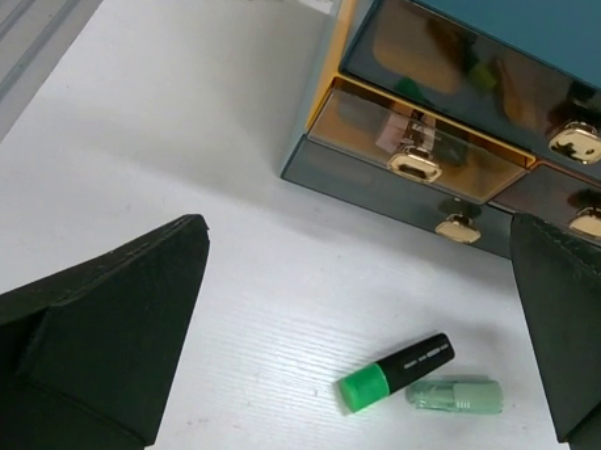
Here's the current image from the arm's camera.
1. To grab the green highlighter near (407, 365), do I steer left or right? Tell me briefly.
Hmm, right.
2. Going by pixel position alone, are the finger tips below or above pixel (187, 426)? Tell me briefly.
In the camera image, the finger tips are above pixel (187, 426).
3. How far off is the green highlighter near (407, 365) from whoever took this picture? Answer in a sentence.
It's roughly 40.8 cm from the lens.
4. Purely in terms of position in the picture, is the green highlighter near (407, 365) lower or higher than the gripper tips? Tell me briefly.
The green highlighter near (407, 365) is lower in the picture.
